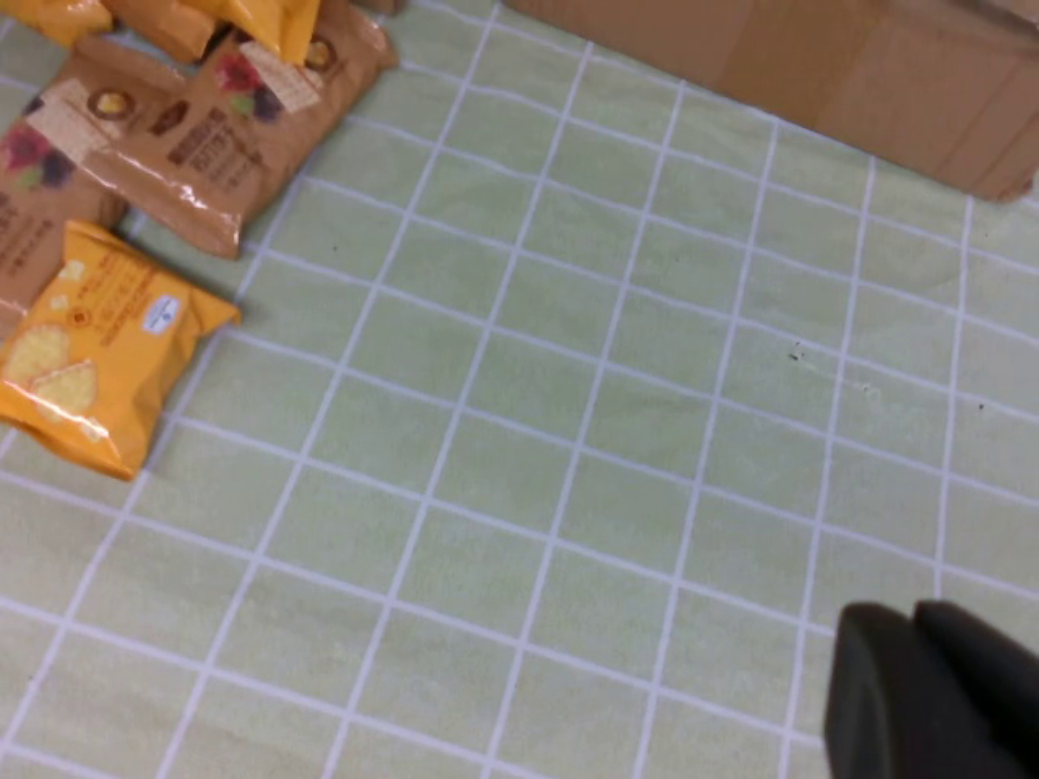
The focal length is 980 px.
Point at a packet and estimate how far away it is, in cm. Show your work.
Location: (103, 348)
Opposite edges: (48, 449), (157, 264)
Size in the image = sqrt((157 - 48)^2 + (449 - 264)^2) = 215 px
Physical size: about 7.6 cm
Distance = focal length * physical size / size in the image = 980 * 7.6 / 215 = 34.6 cm
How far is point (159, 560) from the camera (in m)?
0.34
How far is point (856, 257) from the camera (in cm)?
45.7
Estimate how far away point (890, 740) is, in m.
0.09
